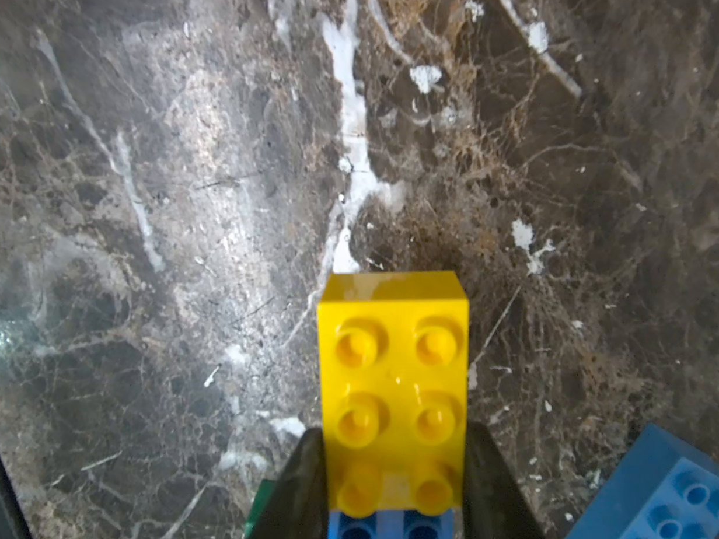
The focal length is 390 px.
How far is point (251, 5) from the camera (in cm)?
12.9
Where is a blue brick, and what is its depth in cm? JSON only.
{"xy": [666, 501], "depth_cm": 14.6}
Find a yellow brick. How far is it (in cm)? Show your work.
Position in the image: (394, 319)
Opposite edges: (321, 395), (466, 392)
Size in pixels = √((466 - 321)² + (395 - 392)²) = 145 px
Real size ≈ 3.1 cm
Distance = focal length · real size / size in pixels = 390 · 3.1 / 145 = 8.3 cm
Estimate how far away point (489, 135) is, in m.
0.14
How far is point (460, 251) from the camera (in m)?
0.15
